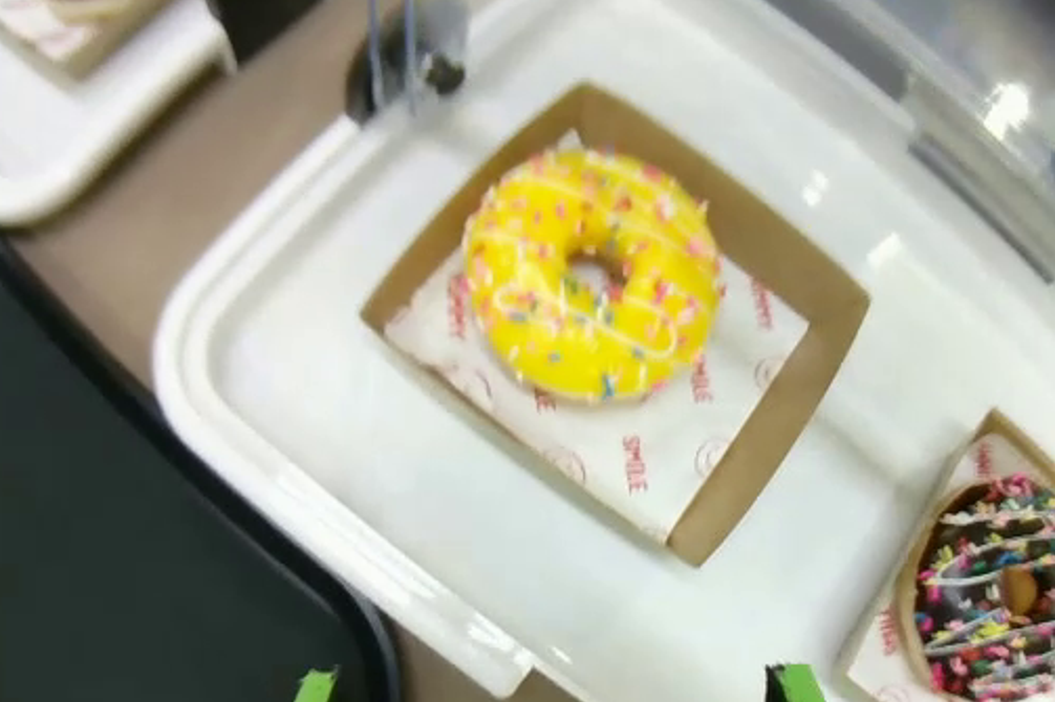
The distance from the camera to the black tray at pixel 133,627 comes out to 9 inches.
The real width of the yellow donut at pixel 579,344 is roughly 4 inches.
